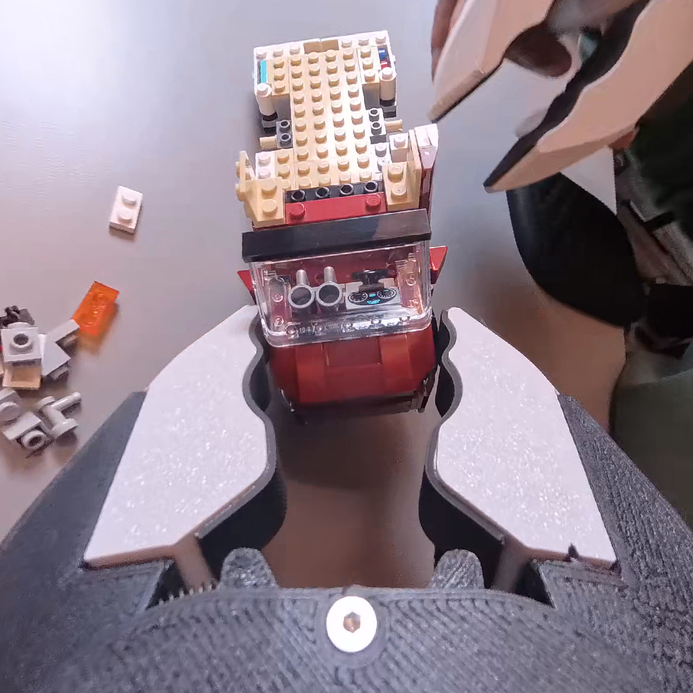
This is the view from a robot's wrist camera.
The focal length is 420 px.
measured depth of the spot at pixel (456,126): 31.9 cm
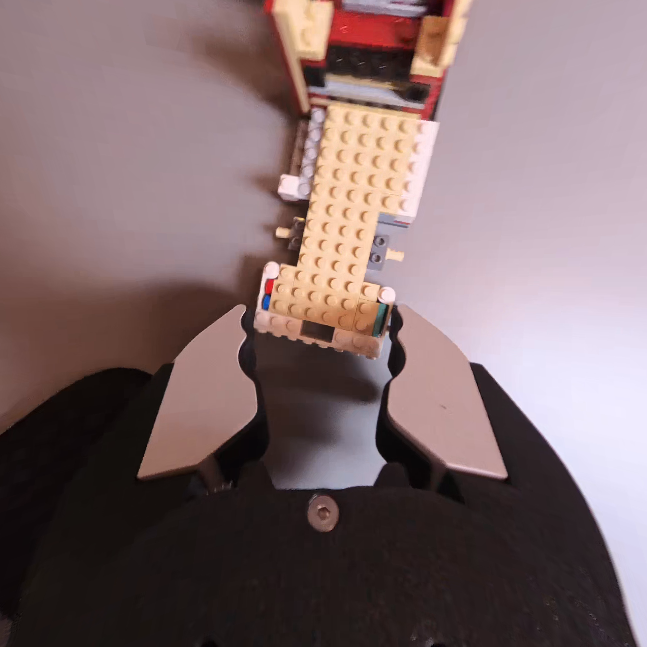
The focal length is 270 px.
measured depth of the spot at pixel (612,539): 14.4 cm
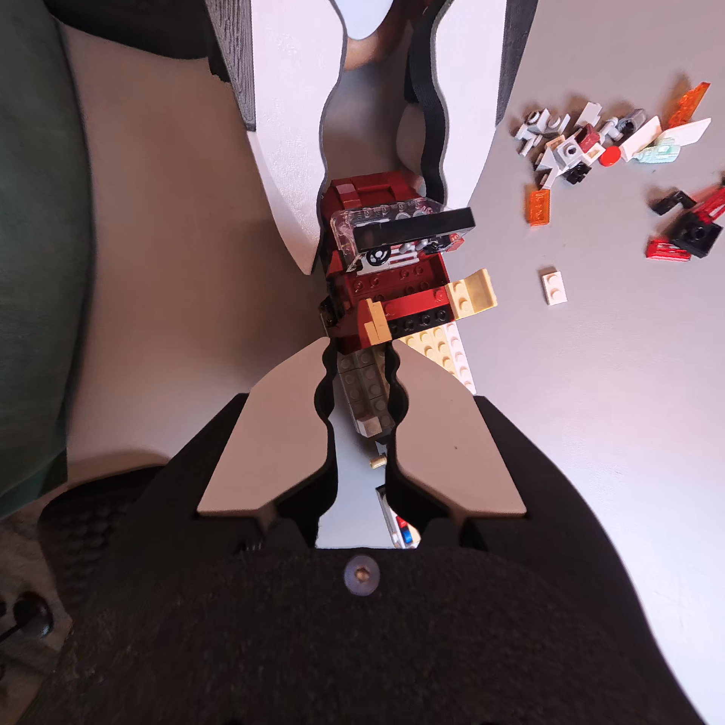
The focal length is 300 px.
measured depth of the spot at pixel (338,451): 20.4 cm
